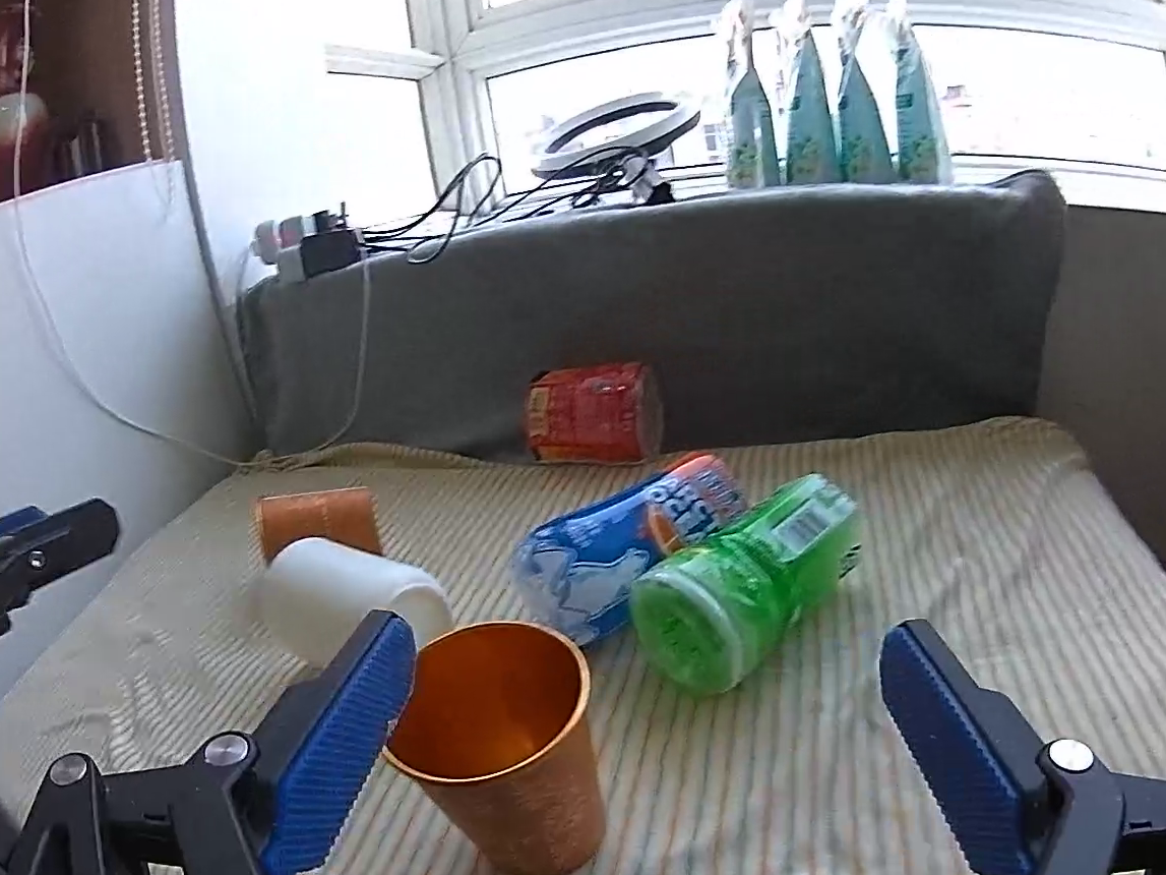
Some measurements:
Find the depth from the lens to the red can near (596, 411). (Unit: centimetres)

It's 47.7 centimetres away.

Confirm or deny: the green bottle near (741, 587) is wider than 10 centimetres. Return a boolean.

false

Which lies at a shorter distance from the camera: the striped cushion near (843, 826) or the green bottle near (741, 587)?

The striped cushion, by the look of it.

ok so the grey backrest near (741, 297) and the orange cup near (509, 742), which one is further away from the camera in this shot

The grey backrest, it's more distant.

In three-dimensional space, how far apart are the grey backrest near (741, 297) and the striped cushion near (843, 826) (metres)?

About 0.394 metres.

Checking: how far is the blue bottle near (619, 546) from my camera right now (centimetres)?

I'd say 30.6 centimetres.

